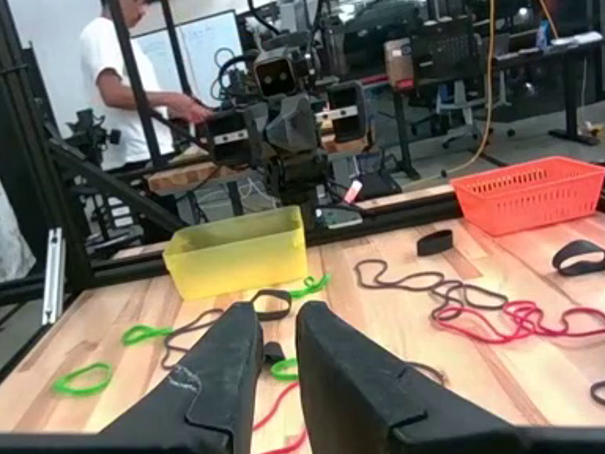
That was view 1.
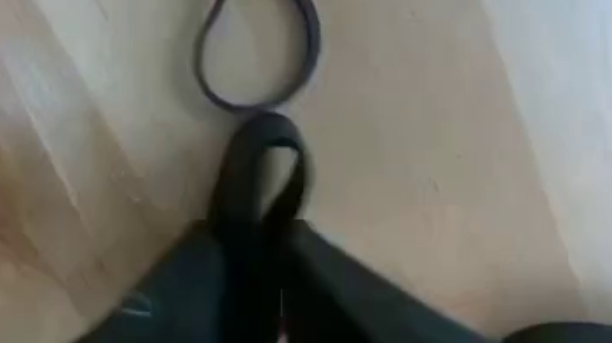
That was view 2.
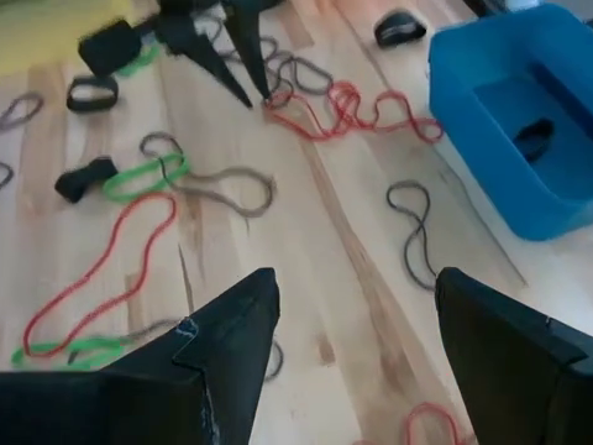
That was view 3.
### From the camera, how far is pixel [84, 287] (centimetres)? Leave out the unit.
31

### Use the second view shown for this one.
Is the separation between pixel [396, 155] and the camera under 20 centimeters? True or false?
True

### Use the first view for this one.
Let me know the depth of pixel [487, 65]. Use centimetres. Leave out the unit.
396

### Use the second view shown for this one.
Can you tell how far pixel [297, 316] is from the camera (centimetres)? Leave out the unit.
9

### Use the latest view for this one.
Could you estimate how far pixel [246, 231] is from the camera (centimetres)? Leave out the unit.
32

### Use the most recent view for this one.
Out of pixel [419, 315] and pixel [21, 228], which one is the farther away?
pixel [21, 228]

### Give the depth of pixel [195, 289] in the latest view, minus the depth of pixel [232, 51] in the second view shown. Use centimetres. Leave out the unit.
19

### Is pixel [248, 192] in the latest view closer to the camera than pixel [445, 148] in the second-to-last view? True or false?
False

